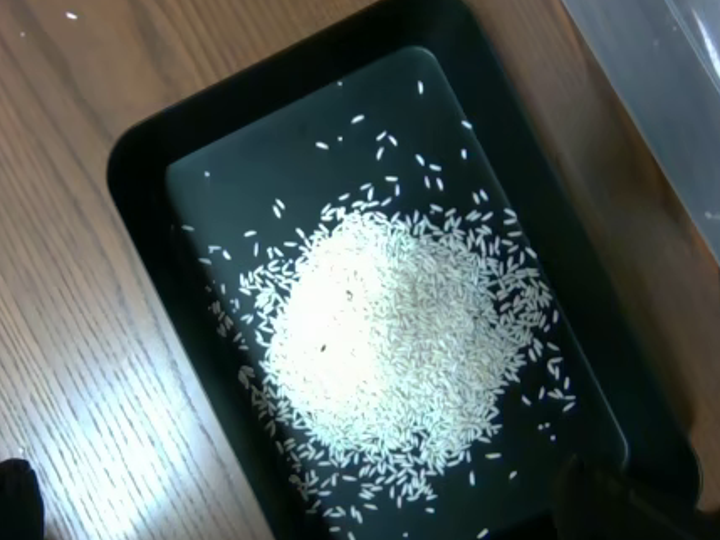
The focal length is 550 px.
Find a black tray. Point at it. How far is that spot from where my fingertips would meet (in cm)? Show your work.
Where the fingertips would meet: pixel (288, 487), depth ≈ 9.5 cm
Black tray: pixel (200, 178), depth ≈ 28.7 cm
Ahead = object depth − fingertip depth = 28.7 − 9.5 = 19.2 cm
Right of the fingertips ≈ -4.8 cm
Down from the fingertips ≈ -9.5 cm
Straight-line distance = √(ahead² + right² + down²) = √(19.2² + (-4.8)² + (-9.5)²) = 22.0 cm
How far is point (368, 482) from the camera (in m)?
0.28
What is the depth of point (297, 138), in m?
0.28
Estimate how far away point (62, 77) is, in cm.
29.5
